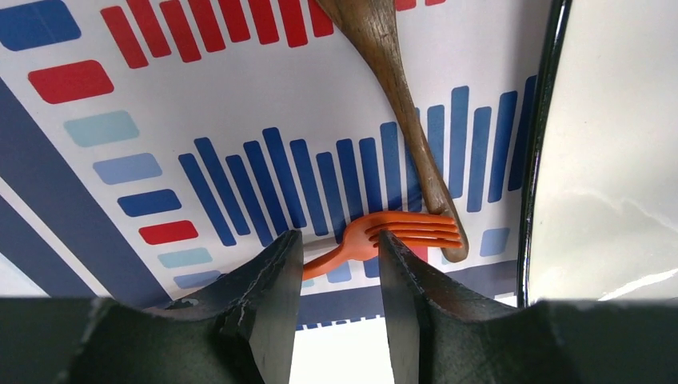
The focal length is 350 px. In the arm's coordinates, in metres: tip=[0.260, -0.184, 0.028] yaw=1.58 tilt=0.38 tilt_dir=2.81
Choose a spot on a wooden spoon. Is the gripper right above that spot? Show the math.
Wooden spoon: pixel (400, 97)
Spot straight below the gripper: (339, 235)
Gap right in the picture ≈ 0.020 m
Gap up in the picture ≈ 0.062 m
Picture right, in the arm's axes = (cos(yaw), sin(yaw)) = (cos(1.58), sin(1.58)) = (-0.009, 1.000)
Picture up, in the arm's axes = (-sin(yaw), cos(yaw)) = (-1.000, -0.009)
Move = gap right * picture right + gap up * picture up = 0.020 * (-0.009, 1.000) + 0.062 * (-1.000, -0.009) = (-0.062, 0.019) m
New position = tip + move = (0.260, -0.184) + (-0.062, 0.019) = (0.198, -0.165) m
Length of the move = sqrt((-0.062)^2 + 0.019^2) = 0.065 m
Lined up (within 0.02 m)? 0.065 >= 0.02, so no
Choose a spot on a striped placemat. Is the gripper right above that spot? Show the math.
Striped placemat: pixel (240, 104)
Spot straight below the gripper: (339, 235)
Gap right in the picture ≈ -0.032 m
Gap up in the picture ≈ 0.059 m
Picture right, in the arm's axes = (cos(yaw), sin(yaw)) = (cos(1.58), sin(1.58)) = (-0.009, 1.000)
Picture up, in the arm's axes = (-sin(yaw), cos(yaw)) = (-1.000, -0.009)
Move = gap right * picture right + gap up * picture up = -0.032 * (-0.009, 1.000) + 0.059 * (-1.000, -0.009) = (-0.059, -0.033) m
New position = tip + move = (0.260, -0.184) + (-0.059, -0.033) = (0.201, -0.217) m
Length of the move = sqrt((-0.059)^2 + (-0.033)^2) = 0.068 m
Lined up (within 0.02 m)? 0.068 >= 0.02, so no
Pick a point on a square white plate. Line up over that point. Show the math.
Square white plate: pixel (607, 160)
Spot straight below the gripper: (339, 235)
Gap right in the picture ≈ 0.094 m
Gap up in the picture ≈ 0.040 m
Picture right, in the arm's axes = (cos(yaw), sin(yaw)) = (cos(1.58), sin(1.58)) = (-0.009, 1.000)
Picture up, in the arm's axes = (-sin(yaw), cos(yaw)) = (-1.000, -0.009)
Move = gap right * picture right + gap up * picture up = 0.094 * (-0.009, 1.000) + 0.040 * (-1.000, -0.009) = (-0.041, 0.094) m
New position = tip + move = (0.260, -0.184) + (-0.041, 0.094) = (0.219, -0.090) m
Length of the move = sqrt((-0.041)^2 + 0.094^2) = 0.103 m
Lined up before moving (within 0.02 m)? 0.103 >= 0.02, so no
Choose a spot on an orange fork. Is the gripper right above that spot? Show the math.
Orange fork: pixel (400, 228)
Spot straight below the gripper: (339, 235)
Gap right in the picture ≈ 0.025 m
Gap up in the picture ≈ 0.006 m
Picture right, in the arm's axes = (cos(yaw), sin(yaw)) = (cos(1.58), sin(1.58)) = (-0.009, 1.000)
Picture up, in the arm's axes = (-sin(yaw), cos(yaw)) = (-1.000, -0.009)
Move = gap right * picture right + gap up * picture up = 0.025 * (-0.009, 1.000) + 0.006 * (-1.000, -0.009) = (-0.006, 0.025) m
New position = tip + move = (0.260, -0.184) + (-0.006, 0.025) = (0.254, -0.159) m
Length of the move = sqrt((-0.006)^2 + 0.025^2) = 0.026 m
Lined up (within 0.02 m)? 0.026 >= 0.02, so no
